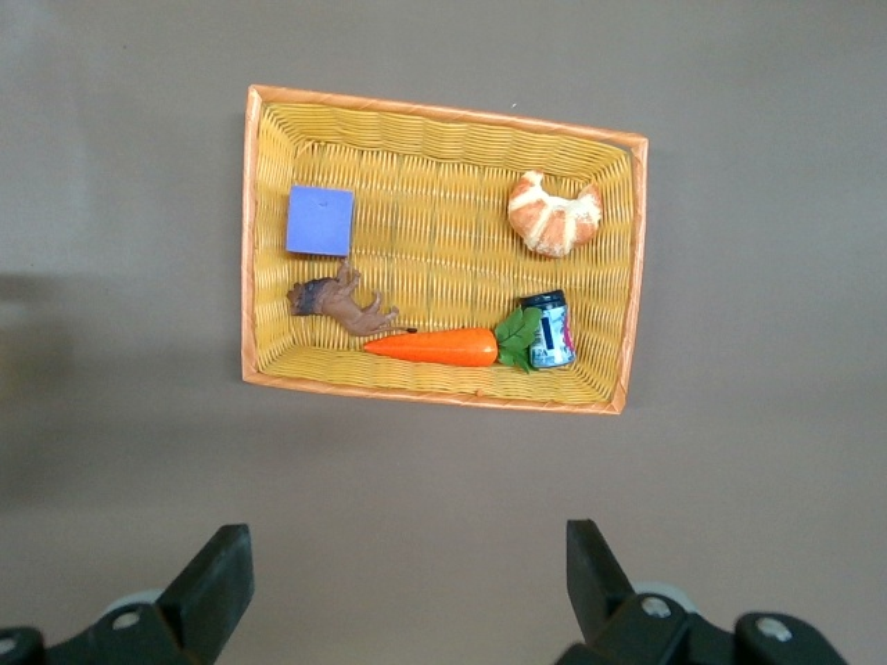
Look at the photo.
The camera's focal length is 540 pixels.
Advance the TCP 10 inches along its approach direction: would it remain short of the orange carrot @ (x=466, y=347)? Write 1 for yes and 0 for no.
1
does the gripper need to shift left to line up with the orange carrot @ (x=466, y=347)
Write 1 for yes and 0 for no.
0
